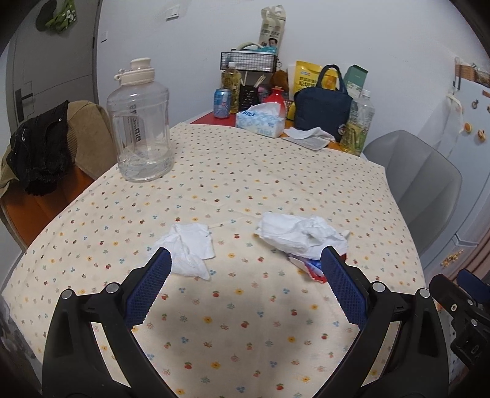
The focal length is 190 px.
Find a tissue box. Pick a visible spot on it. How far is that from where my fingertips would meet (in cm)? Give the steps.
Where the fingertips would meet: at (244, 245), depth ≈ 13.1 cm
Tissue box: at (260, 120), depth ≈ 52.8 cm
Forward = object depth - fingertip depth = 52.8 - 13.1 = 39.7 cm
Right of the fingertips ≈ 4.8 cm
Down from the fingertips ≈ -25.8 cm
Straight-line distance = sqrt(forward^2 + right^2 + down^2) = sqrt(39.7^2 + 4.8^2 + (-25.8)^2) = 47.6 cm
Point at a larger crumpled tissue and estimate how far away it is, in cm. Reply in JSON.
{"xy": [299, 232], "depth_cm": 20.3}
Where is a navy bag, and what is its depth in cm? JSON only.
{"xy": [321, 110], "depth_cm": 58.2}
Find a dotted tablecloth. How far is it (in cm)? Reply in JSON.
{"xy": [245, 189], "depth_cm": 33.4}
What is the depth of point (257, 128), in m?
0.543
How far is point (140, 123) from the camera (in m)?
0.264
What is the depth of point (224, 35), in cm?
72.1
